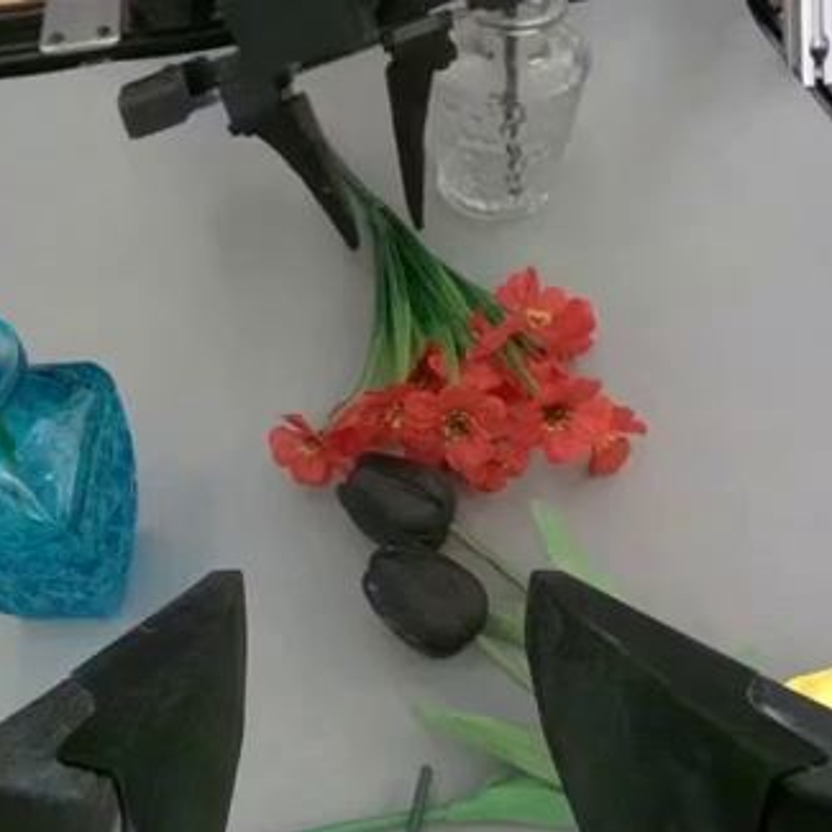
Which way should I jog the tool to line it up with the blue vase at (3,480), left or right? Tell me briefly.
Left, I think.

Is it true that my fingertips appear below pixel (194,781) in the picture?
No.

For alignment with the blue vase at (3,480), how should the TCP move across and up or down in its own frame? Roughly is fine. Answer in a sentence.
It's 101 millimeters left and 30 millimeters down in the gripper's frame.

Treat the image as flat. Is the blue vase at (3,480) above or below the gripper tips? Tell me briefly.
In the image, the blue vase at (3,480) is above the gripper tips.

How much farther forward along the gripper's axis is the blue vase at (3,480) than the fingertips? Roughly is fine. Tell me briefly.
130 millimeters forward.

